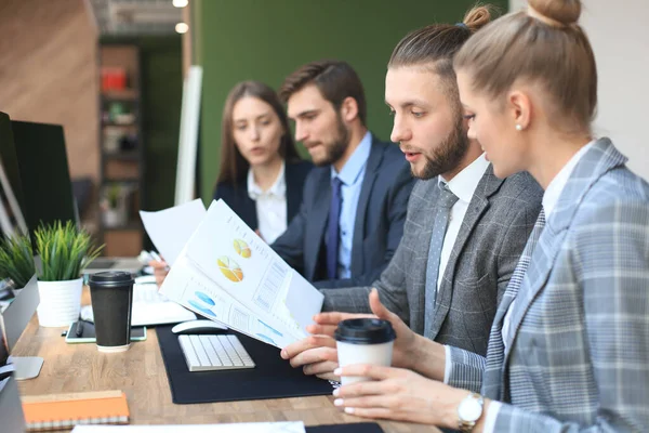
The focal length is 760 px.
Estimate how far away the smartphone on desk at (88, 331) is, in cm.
181.2
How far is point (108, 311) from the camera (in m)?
1.65
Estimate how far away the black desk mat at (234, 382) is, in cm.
139.9
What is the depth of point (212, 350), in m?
1.61
